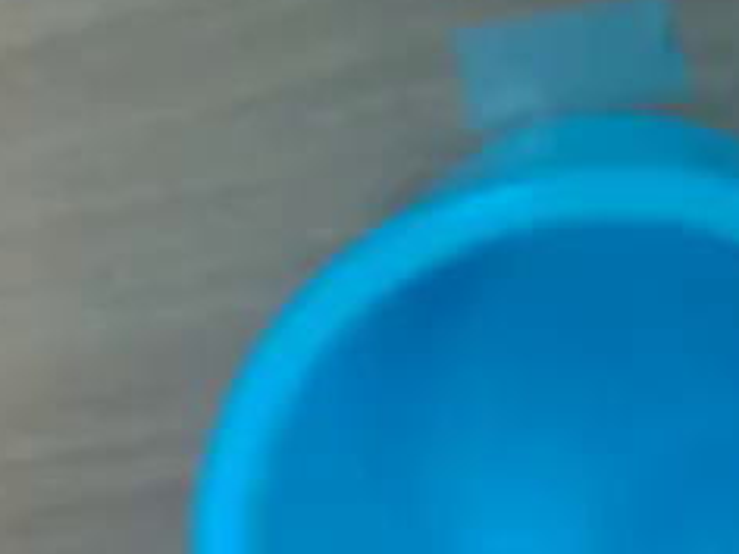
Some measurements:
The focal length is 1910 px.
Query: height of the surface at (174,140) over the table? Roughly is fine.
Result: Measured up from the table, the surface at (174,140) is at 0.00 m.
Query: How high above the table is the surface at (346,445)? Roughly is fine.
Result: The surface at (346,445) is 0.03 m above the table.
